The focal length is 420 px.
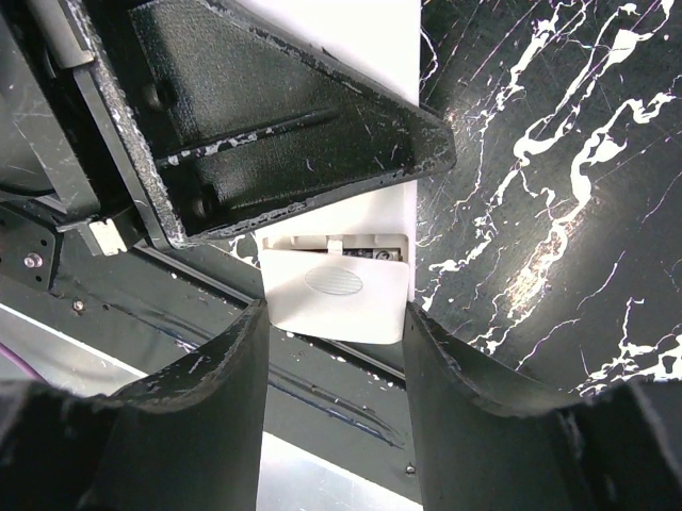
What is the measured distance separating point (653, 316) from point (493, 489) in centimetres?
32.4

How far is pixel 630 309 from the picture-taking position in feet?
1.024

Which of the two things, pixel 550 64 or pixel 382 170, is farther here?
pixel 550 64

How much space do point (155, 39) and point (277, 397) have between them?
13.62 inches

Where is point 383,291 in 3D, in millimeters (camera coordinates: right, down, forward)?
(13, 10, 139)

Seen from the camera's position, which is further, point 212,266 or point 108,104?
point 212,266

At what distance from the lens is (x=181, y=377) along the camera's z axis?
0.083 m

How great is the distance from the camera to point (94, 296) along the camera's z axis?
0.384 meters

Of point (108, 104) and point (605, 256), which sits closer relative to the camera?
point (108, 104)

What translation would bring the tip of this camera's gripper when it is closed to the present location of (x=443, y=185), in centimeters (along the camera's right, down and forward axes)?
(7.2, -7.3, 15.0)

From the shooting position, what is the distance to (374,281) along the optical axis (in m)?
0.138

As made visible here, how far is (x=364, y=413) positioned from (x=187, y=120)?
337 millimetres

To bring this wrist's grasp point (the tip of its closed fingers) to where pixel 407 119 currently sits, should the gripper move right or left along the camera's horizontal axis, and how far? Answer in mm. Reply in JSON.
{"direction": "right", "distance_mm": 19}

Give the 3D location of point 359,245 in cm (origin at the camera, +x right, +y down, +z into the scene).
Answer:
(0.5, -0.5, 13.8)

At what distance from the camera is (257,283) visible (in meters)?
0.359

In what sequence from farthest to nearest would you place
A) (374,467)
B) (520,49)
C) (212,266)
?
(374,467) > (212,266) > (520,49)

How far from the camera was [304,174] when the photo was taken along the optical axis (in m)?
0.120

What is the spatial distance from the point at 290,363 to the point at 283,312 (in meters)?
0.247

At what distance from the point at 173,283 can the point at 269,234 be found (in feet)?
0.867

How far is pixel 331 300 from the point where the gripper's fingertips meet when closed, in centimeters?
0.8

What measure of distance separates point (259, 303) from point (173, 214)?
0.045 metres

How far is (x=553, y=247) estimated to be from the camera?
30.4 centimetres

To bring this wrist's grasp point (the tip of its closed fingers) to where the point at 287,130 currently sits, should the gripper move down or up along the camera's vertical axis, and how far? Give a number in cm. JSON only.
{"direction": "up", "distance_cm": 5.4}

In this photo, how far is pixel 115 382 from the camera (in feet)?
1.391

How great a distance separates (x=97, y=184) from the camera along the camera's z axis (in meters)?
0.105

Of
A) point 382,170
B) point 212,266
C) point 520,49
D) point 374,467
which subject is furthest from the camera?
point 374,467

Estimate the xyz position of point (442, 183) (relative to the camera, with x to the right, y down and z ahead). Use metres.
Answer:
(0.070, -0.055, 0.299)
